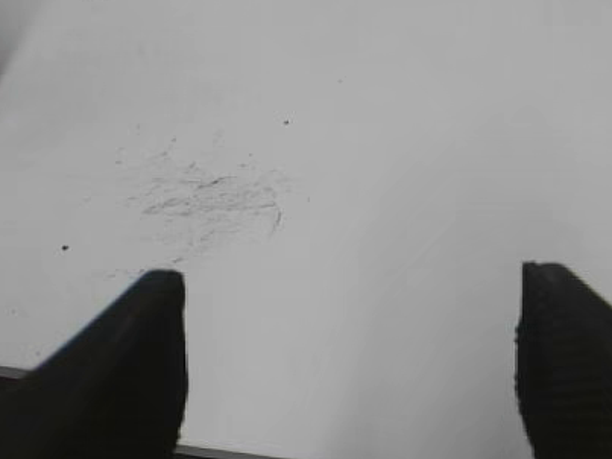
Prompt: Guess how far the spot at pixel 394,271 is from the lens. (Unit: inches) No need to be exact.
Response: The spot at pixel 394,271 appears at a camera distance of 15 inches.

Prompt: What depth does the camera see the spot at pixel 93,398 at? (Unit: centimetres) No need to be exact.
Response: The z-distance from the camera to the spot at pixel 93,398 is 9 centimetres.

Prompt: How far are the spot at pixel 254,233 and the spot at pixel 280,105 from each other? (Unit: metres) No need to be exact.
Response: The estimated distance from the spot at pixel 280,105 to the spot at pixel 254,233 is 0.09 metres.

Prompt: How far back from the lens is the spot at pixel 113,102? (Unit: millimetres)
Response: In this image, the depth of the spot at pixel 113,102 is roughly 449 millimetres.

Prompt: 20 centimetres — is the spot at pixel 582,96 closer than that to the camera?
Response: no

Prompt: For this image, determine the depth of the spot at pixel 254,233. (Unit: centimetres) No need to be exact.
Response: Relative to the camera, the spot at pixel 254,233 sits at a depth of 40 centimetres.

